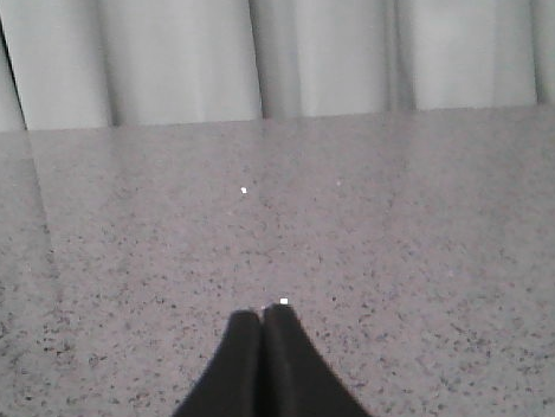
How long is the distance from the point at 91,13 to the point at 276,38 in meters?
0.196

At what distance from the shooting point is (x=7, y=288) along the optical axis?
327 millimetres

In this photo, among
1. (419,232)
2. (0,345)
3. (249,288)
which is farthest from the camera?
(419,232)

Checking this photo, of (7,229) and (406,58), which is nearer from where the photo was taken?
(7,229)

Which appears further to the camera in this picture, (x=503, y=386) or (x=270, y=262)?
(x=270, y=262)

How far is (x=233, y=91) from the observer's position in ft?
2.032

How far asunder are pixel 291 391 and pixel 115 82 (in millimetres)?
611

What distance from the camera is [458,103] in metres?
0.615

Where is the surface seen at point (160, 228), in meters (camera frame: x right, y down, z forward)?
(-0.079, 0.013, 0.388)

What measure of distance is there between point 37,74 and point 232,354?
1.986 ft

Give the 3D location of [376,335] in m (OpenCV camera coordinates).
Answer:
(0.046, 0.058, 0.270)

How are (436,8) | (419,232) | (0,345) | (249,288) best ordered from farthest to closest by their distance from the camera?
(436,8) > (419,232) > (249,288) > (0,345)

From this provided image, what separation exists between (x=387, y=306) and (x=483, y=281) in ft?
0.184

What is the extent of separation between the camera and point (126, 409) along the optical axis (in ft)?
0.771

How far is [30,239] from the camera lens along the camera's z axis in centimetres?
38.4

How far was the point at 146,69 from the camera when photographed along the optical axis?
24.91 inches

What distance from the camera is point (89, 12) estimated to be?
23.77 inches

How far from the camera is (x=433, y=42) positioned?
1.951ft

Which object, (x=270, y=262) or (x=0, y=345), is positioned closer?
(x=0, y=345)

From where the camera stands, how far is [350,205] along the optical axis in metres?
0.406

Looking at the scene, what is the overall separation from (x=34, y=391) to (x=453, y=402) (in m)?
0.172

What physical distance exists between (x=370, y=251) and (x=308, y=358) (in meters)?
0.256

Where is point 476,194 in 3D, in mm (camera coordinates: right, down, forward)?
(139, -10, 410)
